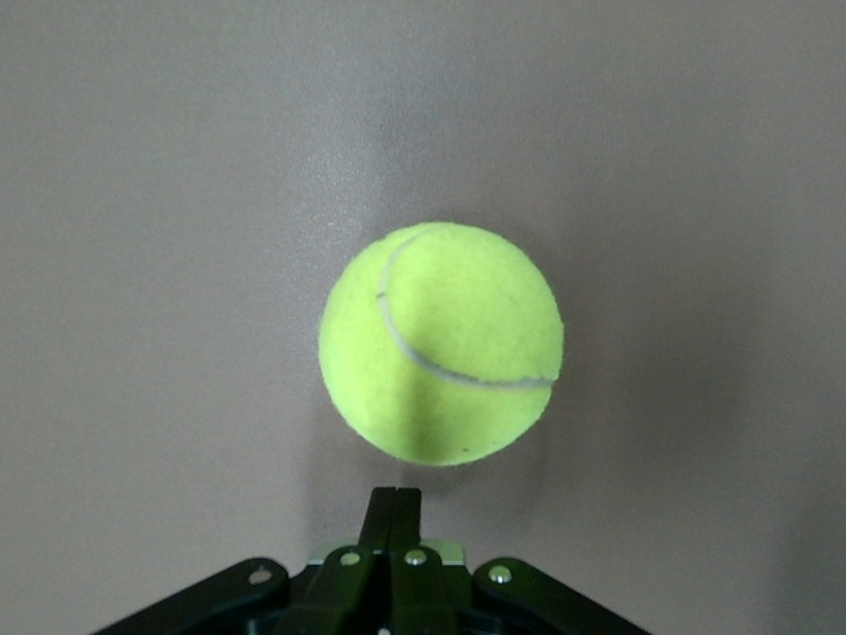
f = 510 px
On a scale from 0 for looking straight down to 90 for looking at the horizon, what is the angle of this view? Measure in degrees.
7 deg.

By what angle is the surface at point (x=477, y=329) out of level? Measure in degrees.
21 deg.

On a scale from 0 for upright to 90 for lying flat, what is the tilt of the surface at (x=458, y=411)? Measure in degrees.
67 deg.

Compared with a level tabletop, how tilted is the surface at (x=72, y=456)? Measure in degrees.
0 deg.

